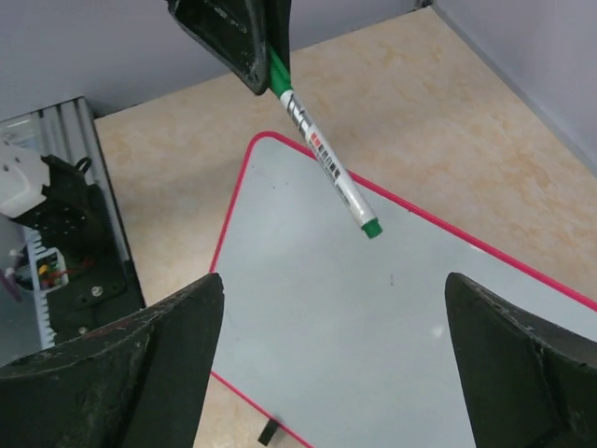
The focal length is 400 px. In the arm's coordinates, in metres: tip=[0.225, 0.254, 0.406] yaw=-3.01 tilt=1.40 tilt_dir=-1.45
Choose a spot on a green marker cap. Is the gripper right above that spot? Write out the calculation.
Green marker cap: pixel (369, 224)
Where the gripper would land: (334, 397)
Gap right in the picture: about 0.017 m
Gap up in the picture: about 0.048 m
Picture right, in the arm's axes = (cos(yaw), sin(yaw)) = (cos(-3.01), sin(-3.01)) = (-0.991, -0.131)
Picture up, in the arm's axes = (-sin(yaw), cos(yaw)) = (0.131, -0.991)
Move = gap right * picture right + gap up * picture up = 0.017 * (-0.991, -0.131) + 0.048 * (0.131, -0.991) = (-0.011, -0.050) m
New position = tip + move = (0.225, 0.254) + (-0.011, -0.050) = (0.214, 0.204) m
Distance to move = sqrt((-0.011)^2 + (-0.050)^2) = 0.051 m
Lined up (within 0.02 m)? 0.051 >= 0.02, so no
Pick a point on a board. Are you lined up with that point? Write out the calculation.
Board: pixel (336, 358)
Where the gripper would land: (334, 397)
Gap right in the picture: about 0.002 m
Gap up in the picture: about 0.032 m
Picture right, in the arm's axes = (cos(yaw), sin(yaw)) = (cos(-3.01), sin(-3.01)) = (-0.991, -0.131)
Picture up, in the arm's axes = (-sin(yaw), cos(yaw)) = (0.131, -0.991)
Move = gap right * picture right + gap up * picture up = 0.002 * (-0.991, -0.131) + 0.032 * (0.131, -0.991) = (0.002, -0.032) m
New position = tip + move = (0.225, 0.254) + (0.002, -0.032) = (0.227, 0.222) m
Distance to move = sqrt(0.002^2 + (-0.032)^2) = 0.032 m
Lined up (within 0.02 m)? 0.032 >= 0.02, so no
